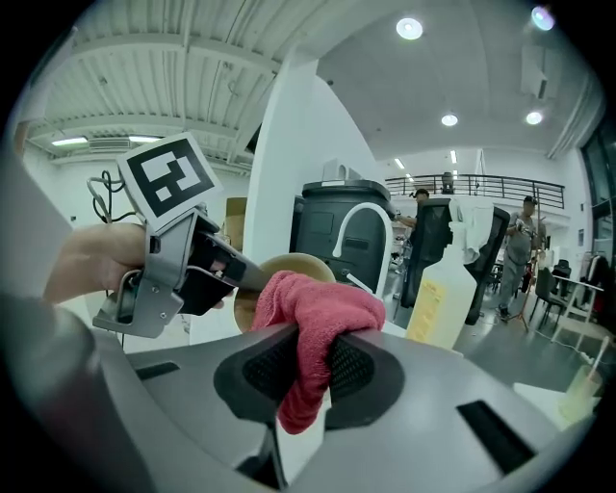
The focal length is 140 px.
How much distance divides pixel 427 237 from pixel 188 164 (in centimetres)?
92.7

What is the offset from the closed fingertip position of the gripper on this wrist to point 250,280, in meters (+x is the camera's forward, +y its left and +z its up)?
(0.043, 0.058, 0.019)

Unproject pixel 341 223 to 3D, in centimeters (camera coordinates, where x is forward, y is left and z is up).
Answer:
(77.8, -16.4, 13.6)

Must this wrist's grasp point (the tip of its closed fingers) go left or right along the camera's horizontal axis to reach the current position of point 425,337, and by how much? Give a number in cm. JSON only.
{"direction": "right", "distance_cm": 21.4}

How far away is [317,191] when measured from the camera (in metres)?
0.816

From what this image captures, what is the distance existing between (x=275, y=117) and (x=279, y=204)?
0.559 metres

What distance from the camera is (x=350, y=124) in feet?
7.840

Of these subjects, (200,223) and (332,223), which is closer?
(200,223)

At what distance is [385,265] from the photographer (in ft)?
1.071

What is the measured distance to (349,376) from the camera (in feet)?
0.218

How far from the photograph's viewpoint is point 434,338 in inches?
7.25

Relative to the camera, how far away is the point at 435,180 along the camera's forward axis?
4.037m

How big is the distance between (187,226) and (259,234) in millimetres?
752

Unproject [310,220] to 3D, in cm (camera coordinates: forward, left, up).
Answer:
(88.6, 0.4, 17.2)

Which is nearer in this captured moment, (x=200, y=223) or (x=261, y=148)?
(x=200, y=223)

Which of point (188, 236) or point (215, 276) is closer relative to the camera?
point (188, 236)

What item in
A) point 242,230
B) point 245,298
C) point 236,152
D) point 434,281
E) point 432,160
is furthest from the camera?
point 432,160

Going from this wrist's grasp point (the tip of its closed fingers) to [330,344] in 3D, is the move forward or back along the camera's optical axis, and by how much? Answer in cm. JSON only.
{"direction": "back", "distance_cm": 2.8}

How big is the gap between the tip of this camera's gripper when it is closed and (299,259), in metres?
0.097

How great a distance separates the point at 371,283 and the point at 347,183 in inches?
21.19

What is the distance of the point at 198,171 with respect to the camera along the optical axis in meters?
0.090

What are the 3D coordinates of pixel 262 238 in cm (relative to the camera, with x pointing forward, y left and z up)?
(81.8, 28.3, 6.1)

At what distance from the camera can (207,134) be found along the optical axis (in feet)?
6.386

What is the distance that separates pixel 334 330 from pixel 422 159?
6721mm

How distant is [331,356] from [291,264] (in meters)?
0.132

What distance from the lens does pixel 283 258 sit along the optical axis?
7.83 inches

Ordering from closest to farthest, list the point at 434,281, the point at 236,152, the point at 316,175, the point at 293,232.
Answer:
the point at 434,281 < the point at 293,232 < the point at 316,175 < the point at 236,152
